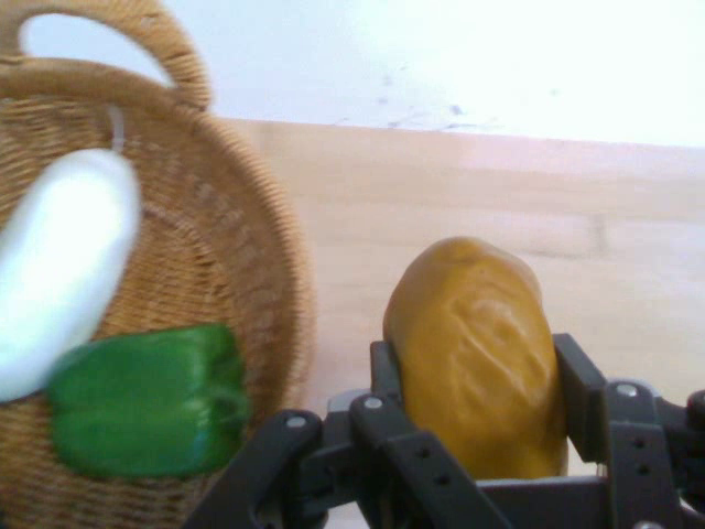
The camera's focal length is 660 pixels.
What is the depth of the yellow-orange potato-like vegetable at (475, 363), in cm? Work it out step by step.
Actual size ≈ 3.8 cm
Edge pixels: (403, 382), (552, 344)
Size in the image = √((552 − 403)² + (382 − 344)²) = 154 px
Distance = focal length × actual size ÷ size in the image = 660 × 3.8 ÷ 154 = 16.3 cm
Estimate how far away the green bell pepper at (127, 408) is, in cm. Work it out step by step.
Actual size ≈ 8.3 cm
Edge pixels: (53, 419), (244, 393)
Size in the image = √((244 − 53)² + (419 − 393)²) = 193 px
Distance = focal length × actual size ÷ size in the image = 660 × 8.3 ÷ 193 = 28.4 cm
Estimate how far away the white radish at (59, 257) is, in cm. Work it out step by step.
Actual size ≈ 13.0 cm
Edge pixels: (4, 401), (102, 149)
Size in the image = √((102 − 4)² + (401 − 149)²) = 270 px
Distance = focal length × actual size ÷ size in the image = 660 × 13.0 ÷ 270 = 31.8 cm
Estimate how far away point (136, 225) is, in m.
0.341
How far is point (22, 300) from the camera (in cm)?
30.3
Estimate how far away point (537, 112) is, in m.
0.413
